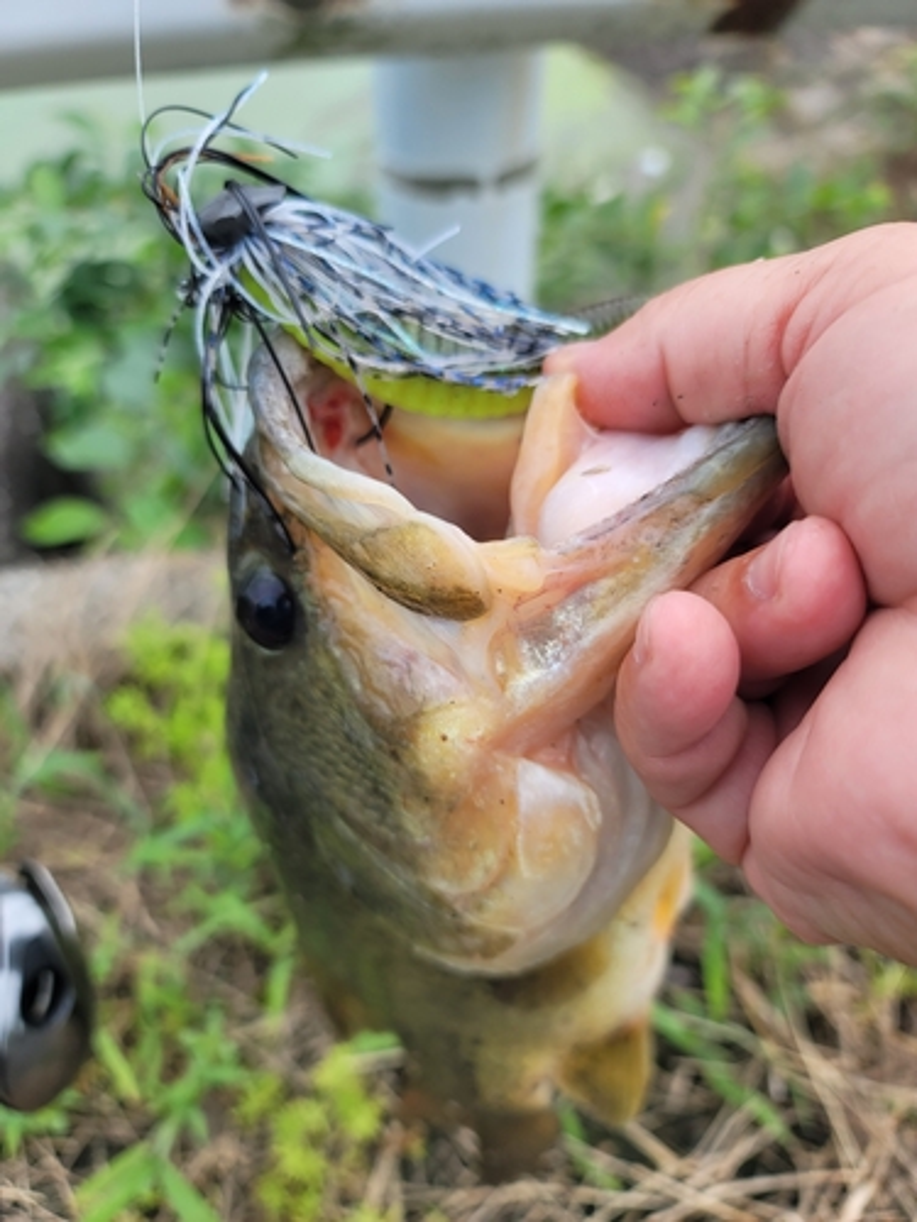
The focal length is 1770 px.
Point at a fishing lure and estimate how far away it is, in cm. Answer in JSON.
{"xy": [333, 289], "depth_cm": 31.4}
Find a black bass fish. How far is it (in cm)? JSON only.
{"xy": [438, 639], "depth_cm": 31.0}
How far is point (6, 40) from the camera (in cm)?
41.3
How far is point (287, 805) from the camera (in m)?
0.354
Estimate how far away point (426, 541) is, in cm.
28.9
